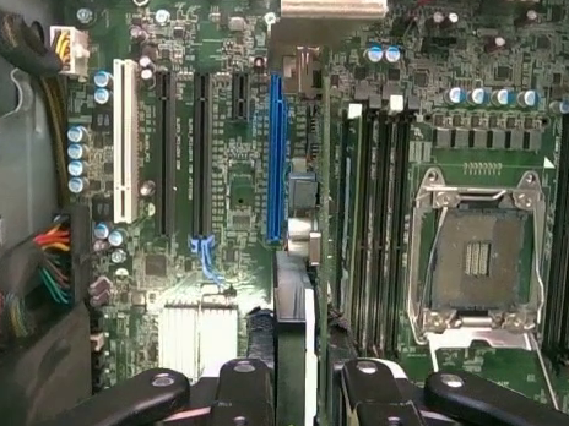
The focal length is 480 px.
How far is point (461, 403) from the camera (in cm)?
9.2
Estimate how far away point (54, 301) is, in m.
0.242
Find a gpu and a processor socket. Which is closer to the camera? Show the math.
Gpu: pixel (293, 313), depth: about 13.2 cm
Processor socket: pixel (481, 252), depth: about 27.4 cm
Comparison: 13.2 < 27.4
Closer: gpu
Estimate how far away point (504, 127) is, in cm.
26.7
